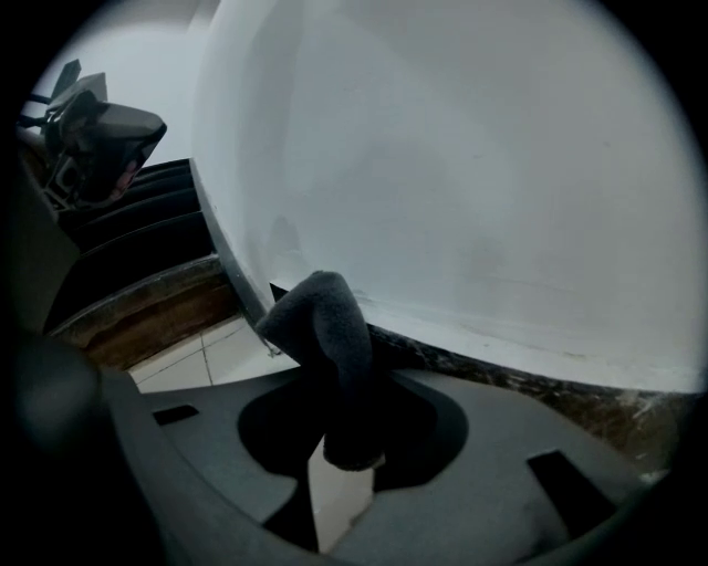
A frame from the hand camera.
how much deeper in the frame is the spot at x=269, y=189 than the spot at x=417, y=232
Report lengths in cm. Around 8.4 centimetres deeper.
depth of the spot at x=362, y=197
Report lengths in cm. It's 10.9 centimetres away.
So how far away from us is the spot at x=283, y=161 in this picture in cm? About 14.7 centimetres.
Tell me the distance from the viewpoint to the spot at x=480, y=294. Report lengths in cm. Looks like 8.3 centimetres.
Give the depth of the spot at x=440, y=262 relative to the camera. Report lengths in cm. Maybe 9.3 centimetres.
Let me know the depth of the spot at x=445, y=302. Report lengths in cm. Roughly 9.8 centimetres.
